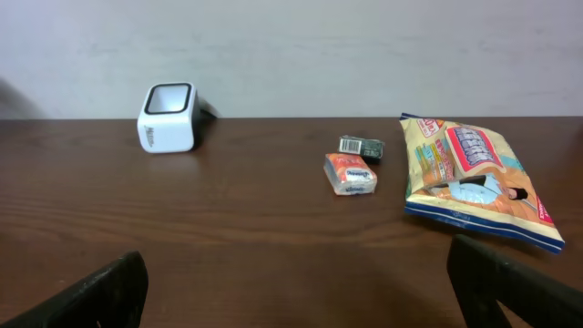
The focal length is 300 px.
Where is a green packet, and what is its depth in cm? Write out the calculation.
Location: (365, 147)
Edge pixels: (339, 143), (382, 150)
Apparent size = sqrt((382 - 339)^2 + (150 - 143)^2) = 44 px
True size ≈ 6.5 cm
Depth = focal length * true size / apparent size = 300 * 6.5 / 44 = 44.3 cm
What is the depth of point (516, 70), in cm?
55.9
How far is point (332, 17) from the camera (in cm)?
52.3
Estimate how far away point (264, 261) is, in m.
0.31
